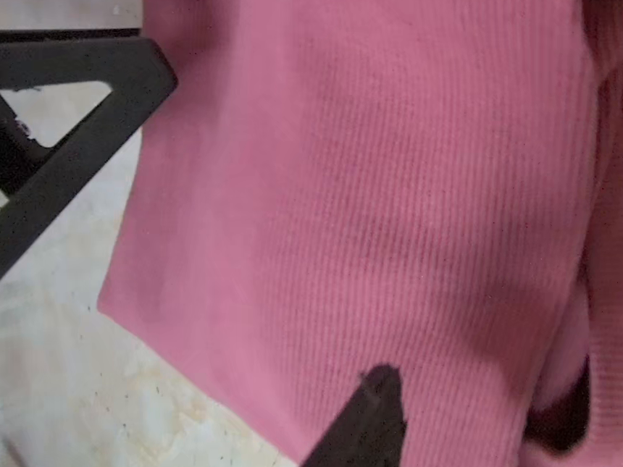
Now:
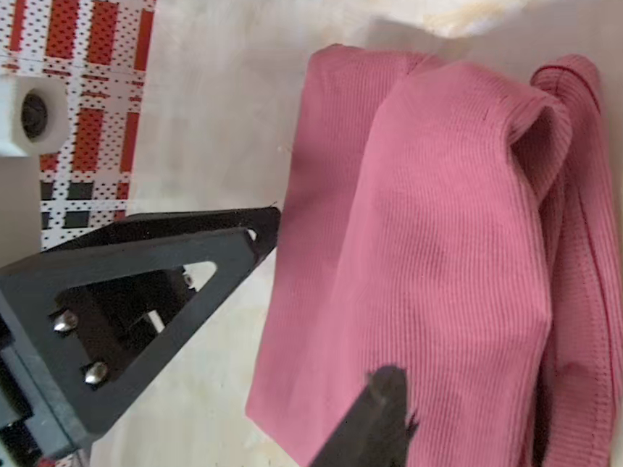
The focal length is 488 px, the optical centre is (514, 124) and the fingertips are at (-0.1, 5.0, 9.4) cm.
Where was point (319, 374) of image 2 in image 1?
[201, 273]
